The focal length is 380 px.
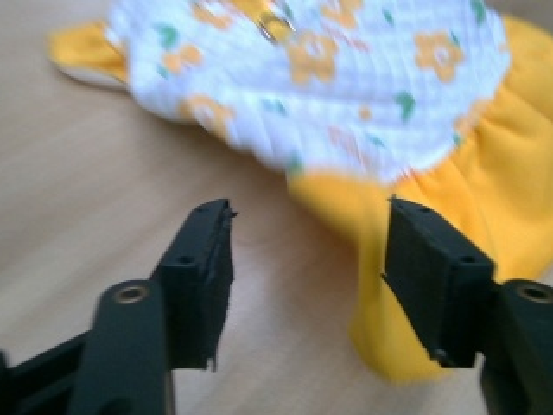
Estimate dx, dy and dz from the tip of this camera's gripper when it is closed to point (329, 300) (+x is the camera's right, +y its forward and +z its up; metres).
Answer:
(0.015, 0.051, -0.033)

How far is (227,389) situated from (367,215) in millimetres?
84

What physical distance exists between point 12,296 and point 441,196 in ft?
0.640

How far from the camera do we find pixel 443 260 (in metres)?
0.075

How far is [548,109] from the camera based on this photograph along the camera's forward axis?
0.682ft

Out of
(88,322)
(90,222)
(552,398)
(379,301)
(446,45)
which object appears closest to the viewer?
(552,398)

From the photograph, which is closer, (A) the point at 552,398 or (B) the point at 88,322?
(A) the point at 552,398

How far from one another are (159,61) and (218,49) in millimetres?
31

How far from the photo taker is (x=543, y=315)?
0.204 ft

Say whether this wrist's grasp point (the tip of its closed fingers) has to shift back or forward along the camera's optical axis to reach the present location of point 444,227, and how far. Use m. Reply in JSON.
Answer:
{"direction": "back", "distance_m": 0.028}

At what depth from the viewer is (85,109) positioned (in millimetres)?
209

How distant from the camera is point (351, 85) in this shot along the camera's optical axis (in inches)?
7.52

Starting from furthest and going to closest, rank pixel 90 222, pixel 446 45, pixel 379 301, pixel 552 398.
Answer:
pixel 446 45
pixel 90 222
pixel 379 301
pixel 552 398

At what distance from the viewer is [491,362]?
71 millimetres

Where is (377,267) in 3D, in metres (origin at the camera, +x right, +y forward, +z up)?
(0.034, 0.126, -0.020)

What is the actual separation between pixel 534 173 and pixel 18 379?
8.89 inches

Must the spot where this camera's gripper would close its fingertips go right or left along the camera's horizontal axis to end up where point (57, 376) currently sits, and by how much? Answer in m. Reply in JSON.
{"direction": "left", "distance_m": 0.046}

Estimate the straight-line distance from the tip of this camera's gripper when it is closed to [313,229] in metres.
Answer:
0.070

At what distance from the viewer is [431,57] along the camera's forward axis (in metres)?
0.204

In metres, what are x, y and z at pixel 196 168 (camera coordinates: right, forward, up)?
(-0.042, 0.195, 0.020)

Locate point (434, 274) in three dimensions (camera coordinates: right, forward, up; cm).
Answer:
(3.3, 7.8, -1.4)

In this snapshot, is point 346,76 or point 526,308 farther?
point 346,76

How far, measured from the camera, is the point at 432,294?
0.079 meters

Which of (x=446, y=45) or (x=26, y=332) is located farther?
(x=446, y=45)

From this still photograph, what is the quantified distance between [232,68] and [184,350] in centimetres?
15.2

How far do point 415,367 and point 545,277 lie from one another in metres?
0.089

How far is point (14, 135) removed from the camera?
195mm
